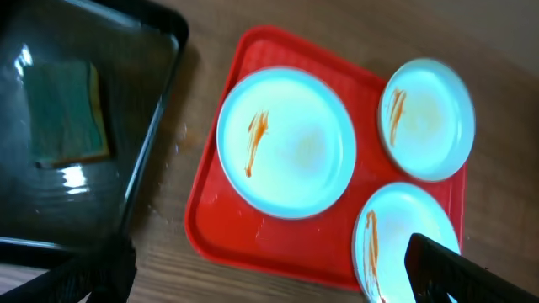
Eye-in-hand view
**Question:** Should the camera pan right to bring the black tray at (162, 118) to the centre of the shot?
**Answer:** no

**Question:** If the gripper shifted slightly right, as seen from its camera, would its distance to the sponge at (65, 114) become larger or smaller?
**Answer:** larger

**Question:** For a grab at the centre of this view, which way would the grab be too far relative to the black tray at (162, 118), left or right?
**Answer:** right

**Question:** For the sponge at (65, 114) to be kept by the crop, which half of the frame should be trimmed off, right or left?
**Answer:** right

